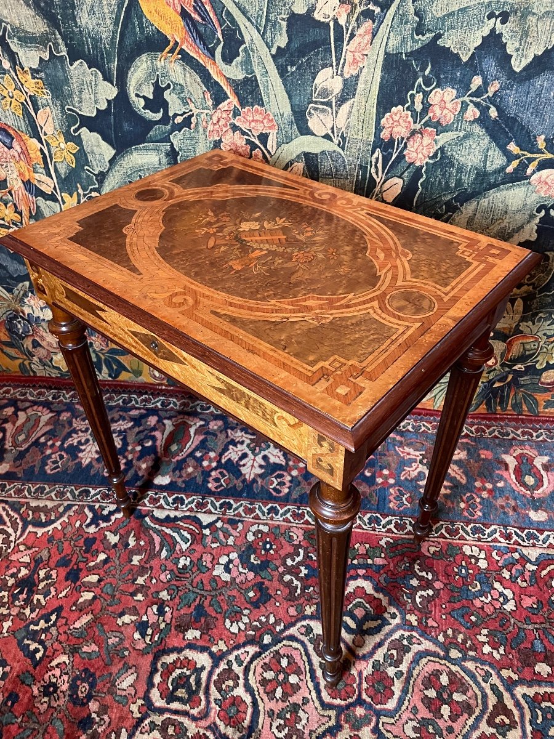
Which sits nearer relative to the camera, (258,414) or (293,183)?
(258,414)

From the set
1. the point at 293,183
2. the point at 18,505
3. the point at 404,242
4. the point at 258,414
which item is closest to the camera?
the point at 258,414

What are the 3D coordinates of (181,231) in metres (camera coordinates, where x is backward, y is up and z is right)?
(-1.31, 0.31, -0.22)

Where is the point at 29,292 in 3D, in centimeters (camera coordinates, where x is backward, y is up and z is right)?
(-208, 28, -89)

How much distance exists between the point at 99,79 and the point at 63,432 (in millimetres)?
1157

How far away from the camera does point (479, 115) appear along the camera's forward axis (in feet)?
4.64

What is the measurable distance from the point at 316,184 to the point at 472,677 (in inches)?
50.1

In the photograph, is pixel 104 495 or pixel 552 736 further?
pixel 104 495

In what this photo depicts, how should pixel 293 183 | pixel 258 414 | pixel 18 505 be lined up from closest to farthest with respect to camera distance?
1. pixel 258 414
2. pixel 293 183
3. pixel 18 505

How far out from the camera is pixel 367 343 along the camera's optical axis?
3.26ft

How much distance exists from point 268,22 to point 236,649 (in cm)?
156

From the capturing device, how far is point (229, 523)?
1731 millimetres

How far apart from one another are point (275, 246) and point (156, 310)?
1.05 ft

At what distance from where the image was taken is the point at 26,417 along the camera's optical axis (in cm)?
212

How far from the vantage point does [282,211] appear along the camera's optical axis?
4.51 feet

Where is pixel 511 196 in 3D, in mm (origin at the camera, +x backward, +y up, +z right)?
(-1521, 459, 621)

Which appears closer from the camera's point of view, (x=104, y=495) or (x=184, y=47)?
(x=184, y=47)

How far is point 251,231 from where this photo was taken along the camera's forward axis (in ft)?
4.28

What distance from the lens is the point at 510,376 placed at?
1.90 metres

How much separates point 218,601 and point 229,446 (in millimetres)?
552

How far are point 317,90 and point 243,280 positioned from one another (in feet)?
2.16

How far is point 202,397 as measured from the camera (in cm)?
113

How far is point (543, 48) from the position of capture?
1.29 metres
